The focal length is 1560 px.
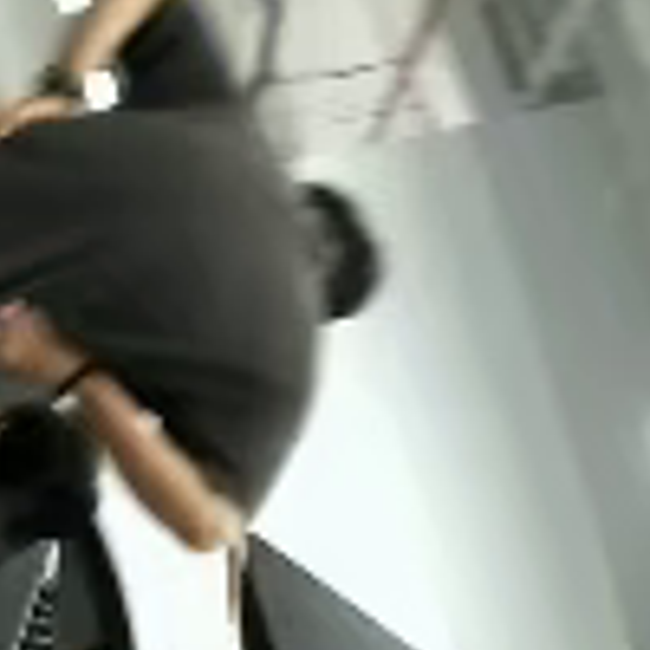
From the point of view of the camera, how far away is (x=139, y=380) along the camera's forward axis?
186.9 cm

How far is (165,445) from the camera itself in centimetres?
187.6

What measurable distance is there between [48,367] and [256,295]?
270mm

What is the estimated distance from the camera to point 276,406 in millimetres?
1934

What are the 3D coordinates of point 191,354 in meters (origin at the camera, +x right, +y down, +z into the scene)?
(-0.158, 0.035, 1.859)

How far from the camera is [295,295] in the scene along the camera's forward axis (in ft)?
6.383

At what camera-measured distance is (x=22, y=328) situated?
69.70 inches

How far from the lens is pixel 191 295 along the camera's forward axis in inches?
72.70

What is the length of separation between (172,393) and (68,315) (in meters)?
0.172

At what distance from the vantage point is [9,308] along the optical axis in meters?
1.765

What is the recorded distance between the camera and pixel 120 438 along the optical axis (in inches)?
72.78

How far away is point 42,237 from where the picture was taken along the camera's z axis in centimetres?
176.5

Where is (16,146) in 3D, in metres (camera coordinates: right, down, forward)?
(-0.352, -0.205, 1.765)

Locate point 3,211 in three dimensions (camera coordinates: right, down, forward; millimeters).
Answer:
(-363, -129, 1743)
